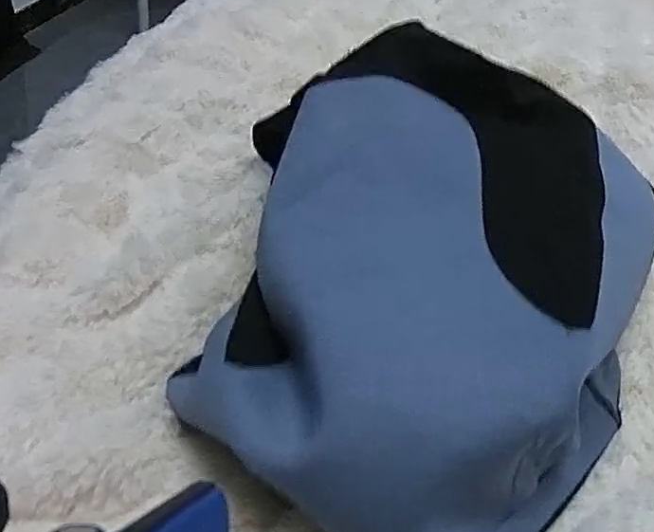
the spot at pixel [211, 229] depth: 45.1 centimeters
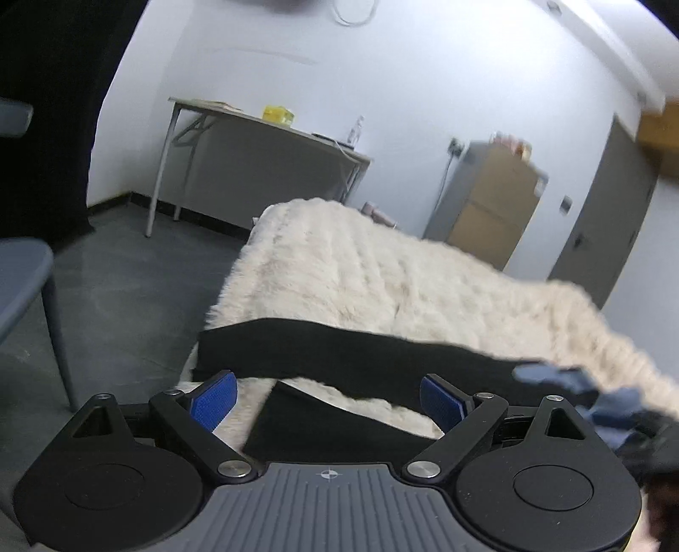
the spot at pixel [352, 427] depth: 25.7 centimeters
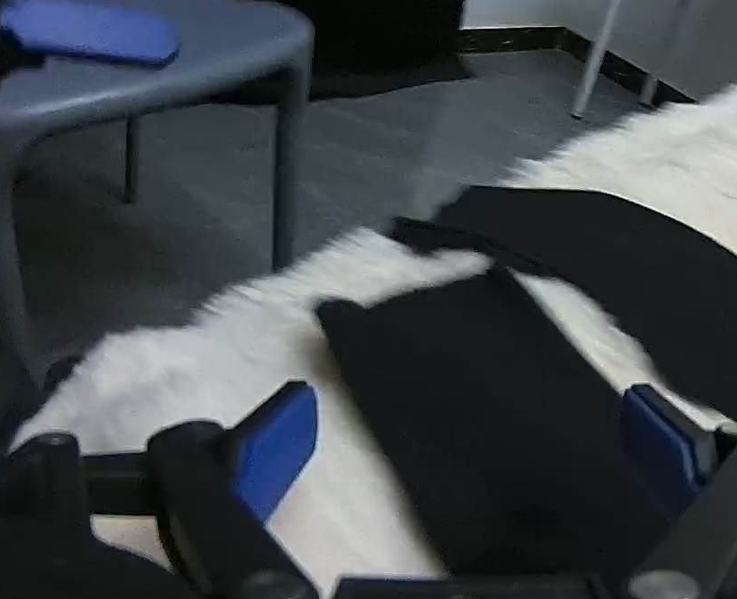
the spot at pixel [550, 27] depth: 197.2 centimeters
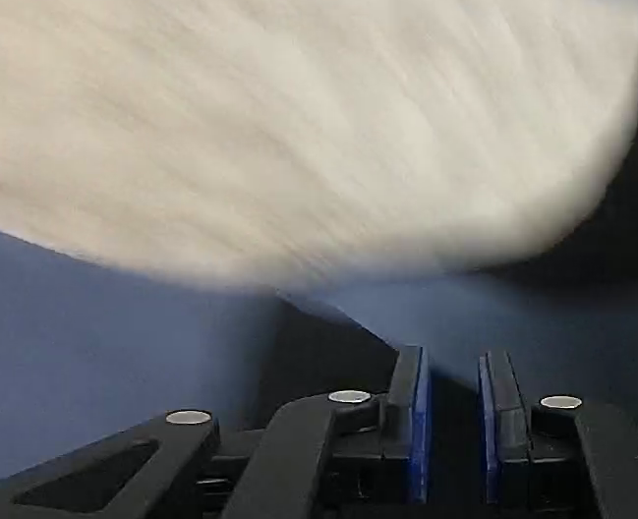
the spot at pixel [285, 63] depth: 38.6 centimeters
